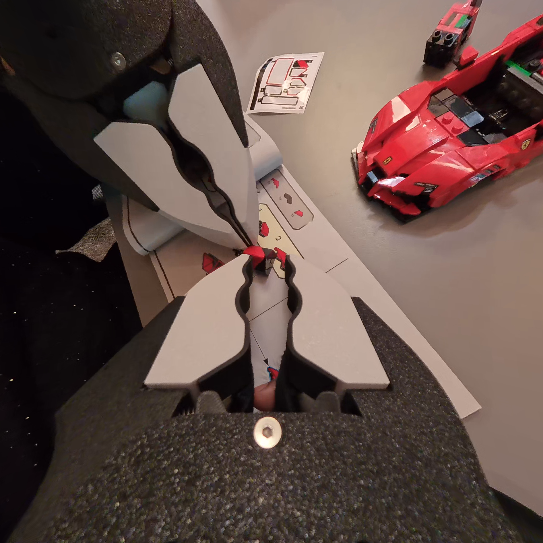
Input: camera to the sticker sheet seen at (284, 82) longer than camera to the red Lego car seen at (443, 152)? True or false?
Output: True
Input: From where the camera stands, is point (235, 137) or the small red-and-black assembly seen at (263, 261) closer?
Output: Point (235, 137) is the nearer one.
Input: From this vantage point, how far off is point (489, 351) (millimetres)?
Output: 112 millimetres from the camera.
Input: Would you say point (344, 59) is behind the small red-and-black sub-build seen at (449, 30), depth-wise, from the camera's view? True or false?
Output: True
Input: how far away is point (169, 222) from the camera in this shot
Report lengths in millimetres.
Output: 169 millimetres, roughly.
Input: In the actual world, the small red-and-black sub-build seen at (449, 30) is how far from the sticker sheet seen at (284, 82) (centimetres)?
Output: Looks like 11.5 centimetres.
